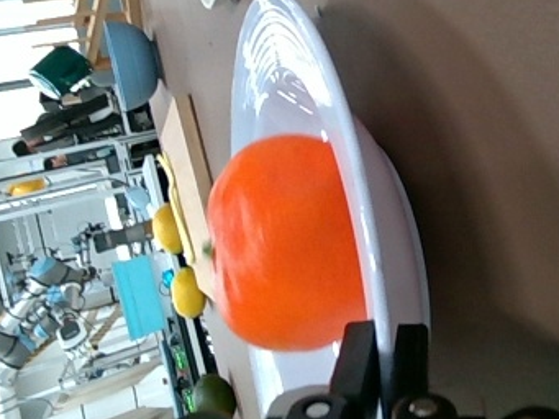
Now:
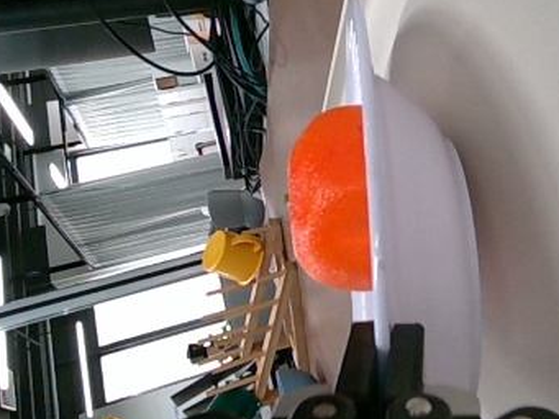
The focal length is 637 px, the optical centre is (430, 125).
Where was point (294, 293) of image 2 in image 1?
out of view
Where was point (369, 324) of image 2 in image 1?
on the gripper
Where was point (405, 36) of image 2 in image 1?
out of view
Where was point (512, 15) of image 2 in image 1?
out of view
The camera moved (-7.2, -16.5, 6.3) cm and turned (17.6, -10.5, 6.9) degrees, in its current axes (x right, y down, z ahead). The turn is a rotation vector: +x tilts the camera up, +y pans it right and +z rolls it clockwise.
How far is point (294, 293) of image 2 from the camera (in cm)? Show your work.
In image 1: out of view, so can't triangulate
Depth by eye ≈ 95.5 cm
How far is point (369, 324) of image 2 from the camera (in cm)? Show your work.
In image 1: it moves with the camera, so can't triangulate
Depth by eye ≈ 15.6 cm
